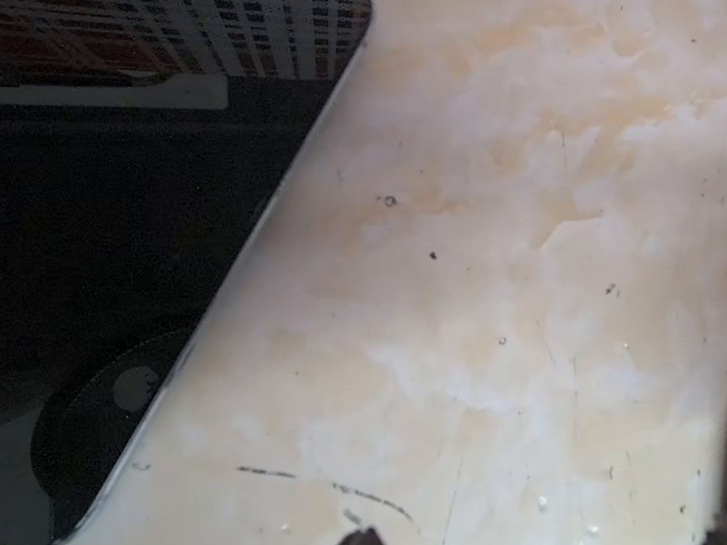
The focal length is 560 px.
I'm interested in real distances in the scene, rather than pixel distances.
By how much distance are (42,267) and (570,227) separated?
0.134 m

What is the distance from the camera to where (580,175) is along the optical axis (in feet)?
0.570

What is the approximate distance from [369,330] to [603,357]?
2.99 inches

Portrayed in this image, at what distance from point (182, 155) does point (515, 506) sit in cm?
12.8

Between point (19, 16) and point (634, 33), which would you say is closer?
point (19, 16)

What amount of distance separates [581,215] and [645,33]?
0.068 meters

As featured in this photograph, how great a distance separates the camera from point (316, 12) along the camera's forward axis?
15.5 cm

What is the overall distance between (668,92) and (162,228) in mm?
160

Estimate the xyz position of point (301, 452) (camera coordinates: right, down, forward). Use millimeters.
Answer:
(-14, 44, 163)

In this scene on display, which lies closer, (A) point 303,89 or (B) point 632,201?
(A) point 303,89

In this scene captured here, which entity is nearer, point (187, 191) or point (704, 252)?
point (187, 191)

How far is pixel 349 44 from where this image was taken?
156 millimetres

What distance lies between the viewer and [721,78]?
0.181 meters

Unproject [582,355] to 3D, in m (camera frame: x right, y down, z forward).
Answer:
(0.070, 0.026, 0.173)

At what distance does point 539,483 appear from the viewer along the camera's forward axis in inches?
6.70

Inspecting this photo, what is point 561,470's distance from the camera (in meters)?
0.171

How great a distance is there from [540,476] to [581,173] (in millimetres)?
91

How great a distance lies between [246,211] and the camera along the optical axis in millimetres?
154

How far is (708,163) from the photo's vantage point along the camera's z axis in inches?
7.07

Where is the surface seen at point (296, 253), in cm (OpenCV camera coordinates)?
(-1.6, -0.5, 16.3)

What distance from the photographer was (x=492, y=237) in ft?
0.557
